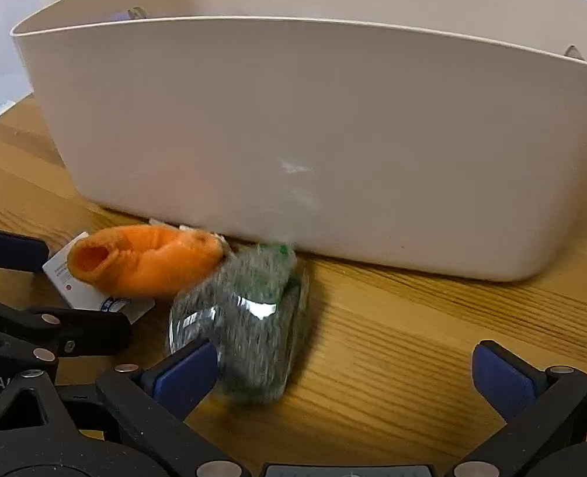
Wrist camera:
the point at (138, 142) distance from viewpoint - 7.1in
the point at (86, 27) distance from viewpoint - 5.4in
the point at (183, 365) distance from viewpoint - 4.2in
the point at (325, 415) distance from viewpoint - 6.0in
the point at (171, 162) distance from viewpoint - 7.1in
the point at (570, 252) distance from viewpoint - 7.9in
